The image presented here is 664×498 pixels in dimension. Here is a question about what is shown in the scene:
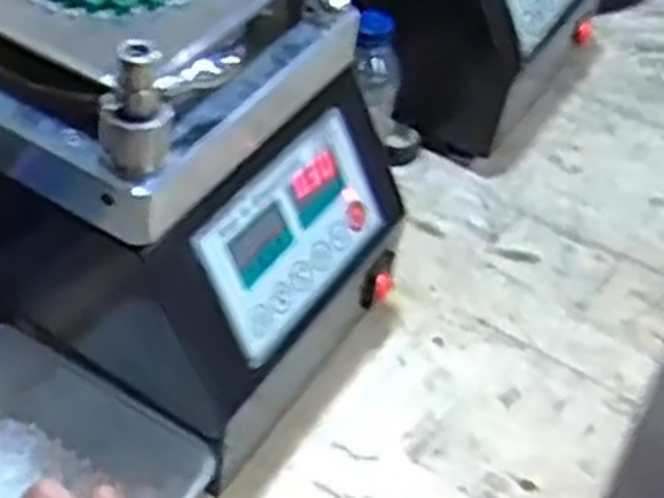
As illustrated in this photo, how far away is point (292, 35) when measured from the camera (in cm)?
62.5

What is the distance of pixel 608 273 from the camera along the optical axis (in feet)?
2.850

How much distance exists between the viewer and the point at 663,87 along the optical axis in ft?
3.551

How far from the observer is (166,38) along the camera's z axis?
56.3 cm

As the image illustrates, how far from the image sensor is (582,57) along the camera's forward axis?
3.530 ft

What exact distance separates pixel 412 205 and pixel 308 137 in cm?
24.9

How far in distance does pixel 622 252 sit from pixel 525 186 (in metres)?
0.096

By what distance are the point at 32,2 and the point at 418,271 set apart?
38.6cm

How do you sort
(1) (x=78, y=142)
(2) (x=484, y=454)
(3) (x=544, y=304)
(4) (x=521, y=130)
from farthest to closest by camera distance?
(4) (x=521, y=130), (3) (x=544, y=304), (2) (x=484, y=454), (1) (x=78, y=142)

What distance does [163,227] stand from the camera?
53.2 cm

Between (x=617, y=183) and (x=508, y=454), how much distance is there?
0.327 meters

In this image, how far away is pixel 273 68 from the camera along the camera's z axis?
0.590 meters

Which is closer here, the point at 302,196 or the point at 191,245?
the point at 191,245

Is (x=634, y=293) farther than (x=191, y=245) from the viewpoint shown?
Yes

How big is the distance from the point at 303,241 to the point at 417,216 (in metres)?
0.257

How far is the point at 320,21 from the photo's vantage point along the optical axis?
63.5cm

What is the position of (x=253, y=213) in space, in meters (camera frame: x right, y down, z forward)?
(-0.045, -0.020, 0.596)

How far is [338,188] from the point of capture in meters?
0.668

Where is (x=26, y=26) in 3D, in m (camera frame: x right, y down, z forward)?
(-0.161, -0.118, 0.539)

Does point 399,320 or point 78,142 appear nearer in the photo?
point 78,142

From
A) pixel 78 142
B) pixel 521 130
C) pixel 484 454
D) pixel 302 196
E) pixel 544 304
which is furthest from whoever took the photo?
pixel 521 130

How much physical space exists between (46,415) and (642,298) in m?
0.467

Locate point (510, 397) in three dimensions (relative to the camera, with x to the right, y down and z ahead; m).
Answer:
(0.125, 0.104, 0.765)
